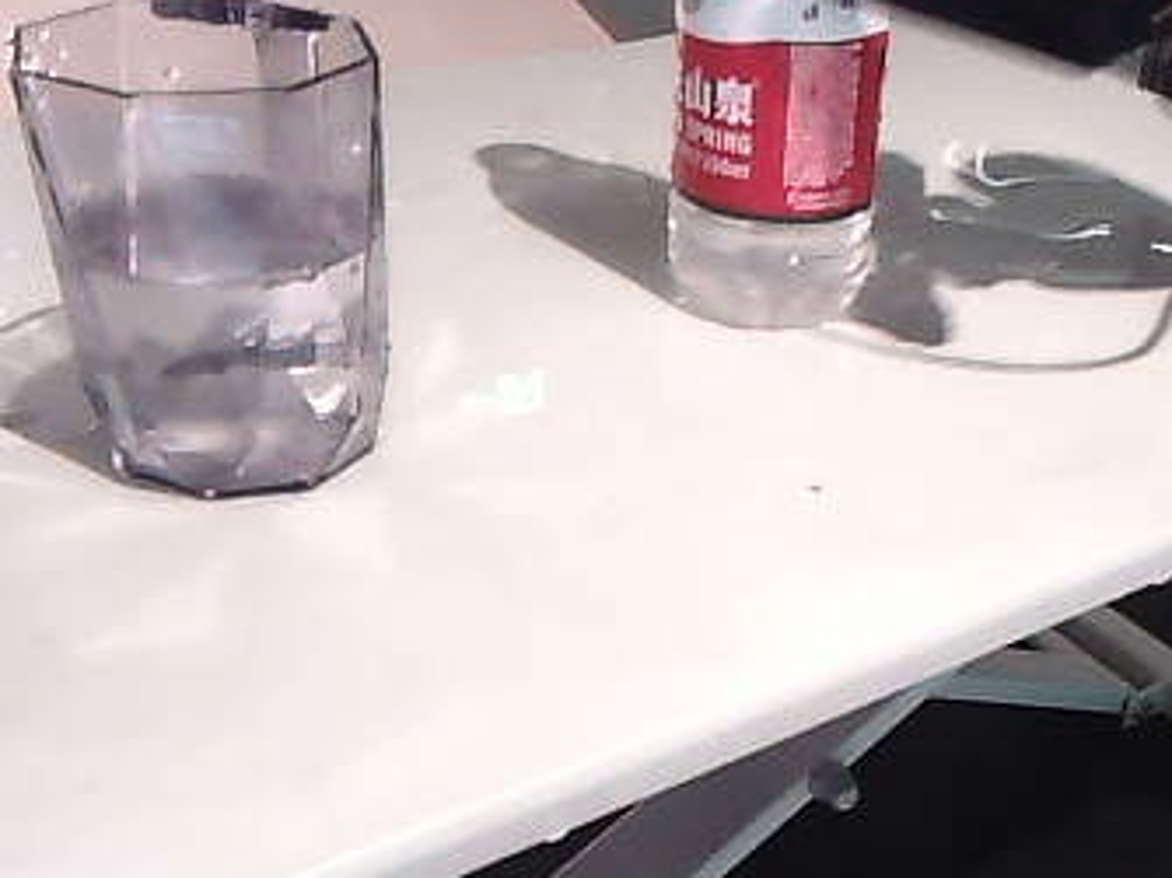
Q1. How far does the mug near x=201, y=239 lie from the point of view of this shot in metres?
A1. 0.359 meters

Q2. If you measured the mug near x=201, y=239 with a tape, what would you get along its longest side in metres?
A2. 0.122 meters

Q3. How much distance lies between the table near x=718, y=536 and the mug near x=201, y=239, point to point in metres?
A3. 0.139 meters

